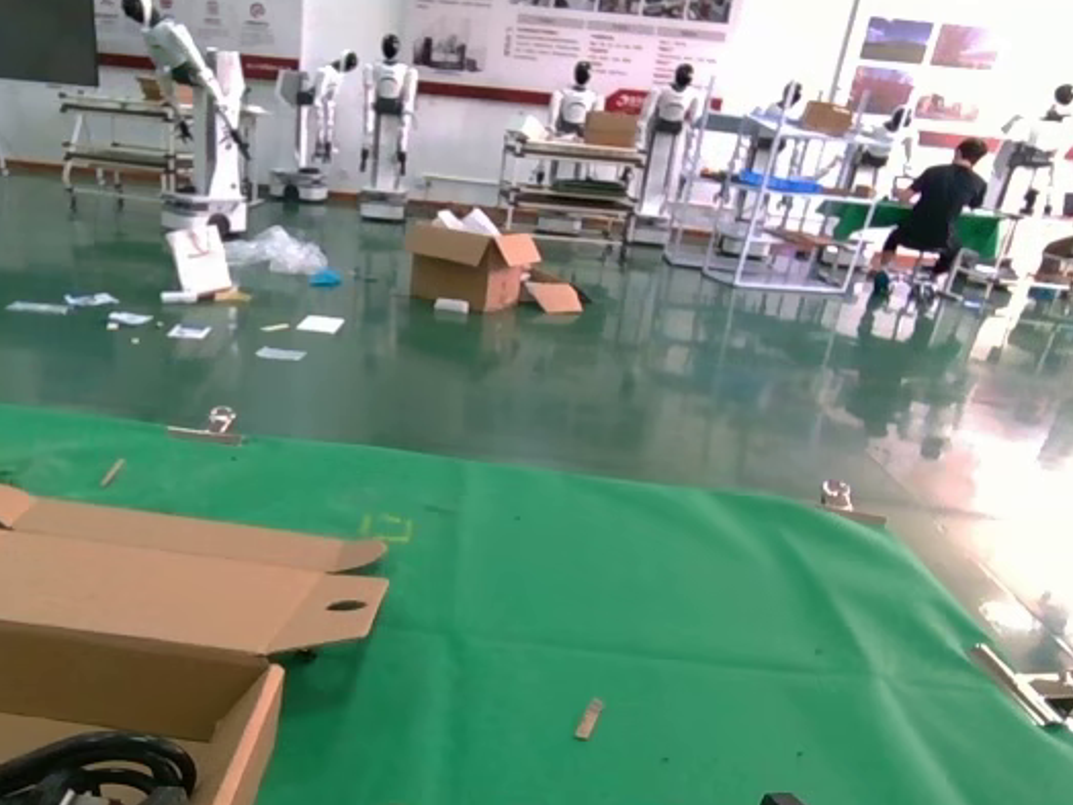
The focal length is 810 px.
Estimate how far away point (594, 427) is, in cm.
304.5
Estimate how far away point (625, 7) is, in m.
5.146
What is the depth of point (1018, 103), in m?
4.704
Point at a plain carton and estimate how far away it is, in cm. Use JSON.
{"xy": [465, 267], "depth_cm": 413.2}
